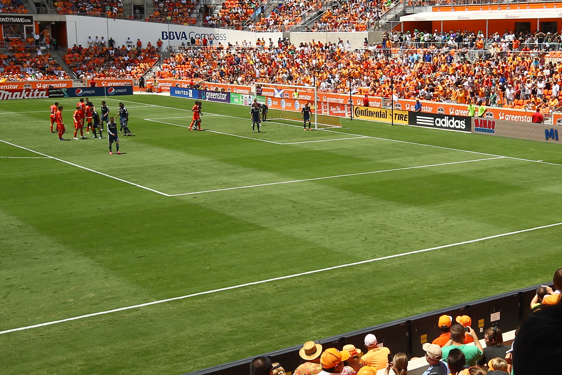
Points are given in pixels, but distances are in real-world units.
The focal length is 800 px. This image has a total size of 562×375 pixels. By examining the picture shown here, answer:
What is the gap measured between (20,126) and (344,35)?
27.5m

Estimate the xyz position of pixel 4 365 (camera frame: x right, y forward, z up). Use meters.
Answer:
(-3.97, 12.80, -2.63)

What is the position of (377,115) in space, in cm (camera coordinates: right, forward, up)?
(544, 4453, 407)

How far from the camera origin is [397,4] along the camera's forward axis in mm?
61878

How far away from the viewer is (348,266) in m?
16.8

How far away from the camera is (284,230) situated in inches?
785

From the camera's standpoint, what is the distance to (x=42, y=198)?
2443 centimetres

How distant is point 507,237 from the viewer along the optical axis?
18.5m

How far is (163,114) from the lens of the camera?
157 ft

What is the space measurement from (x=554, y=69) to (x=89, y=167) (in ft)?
82.1

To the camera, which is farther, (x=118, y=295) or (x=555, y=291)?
(x=118, y=295)

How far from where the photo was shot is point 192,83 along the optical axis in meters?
62.3

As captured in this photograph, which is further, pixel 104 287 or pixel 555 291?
pixel 104 287

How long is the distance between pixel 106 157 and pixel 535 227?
59.2ft

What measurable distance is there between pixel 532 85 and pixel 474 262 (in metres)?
26.9

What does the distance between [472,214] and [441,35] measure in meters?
36.3

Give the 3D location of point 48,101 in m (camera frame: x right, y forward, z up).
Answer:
(-15.29, 58.06, 5.81)

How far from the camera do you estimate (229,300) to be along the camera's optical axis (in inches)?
595

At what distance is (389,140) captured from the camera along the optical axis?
3616 cm

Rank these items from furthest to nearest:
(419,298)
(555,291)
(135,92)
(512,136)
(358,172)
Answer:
(135,92)
(512,136)
(358,172)
(419,298)
(555,291)

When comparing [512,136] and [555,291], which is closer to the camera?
[555,291]

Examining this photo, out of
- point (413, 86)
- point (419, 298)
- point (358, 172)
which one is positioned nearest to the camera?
point (419, 298)

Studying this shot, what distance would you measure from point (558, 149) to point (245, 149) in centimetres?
1312
